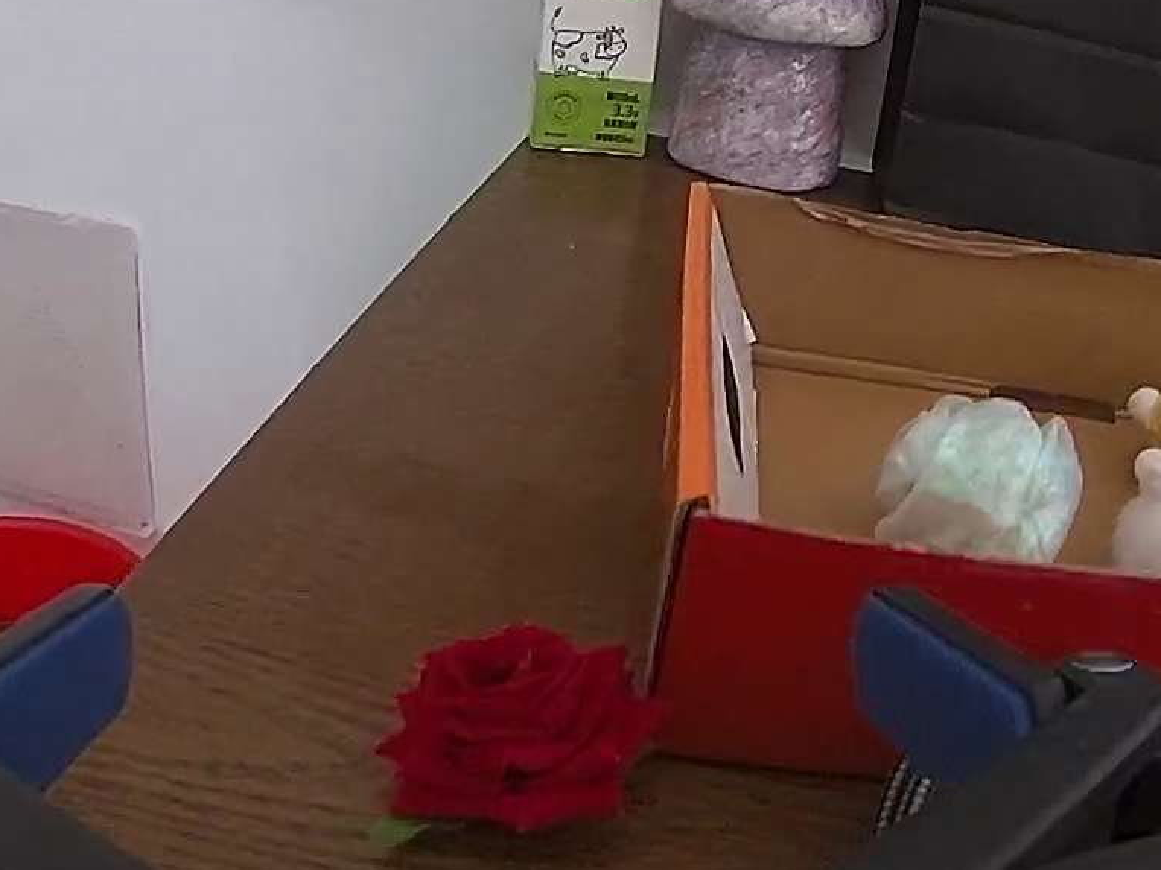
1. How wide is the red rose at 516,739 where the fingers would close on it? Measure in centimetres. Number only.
5.4
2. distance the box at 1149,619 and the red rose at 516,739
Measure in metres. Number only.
0.138
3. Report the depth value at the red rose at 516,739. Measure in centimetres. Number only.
22.0
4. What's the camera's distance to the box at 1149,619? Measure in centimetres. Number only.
20.8
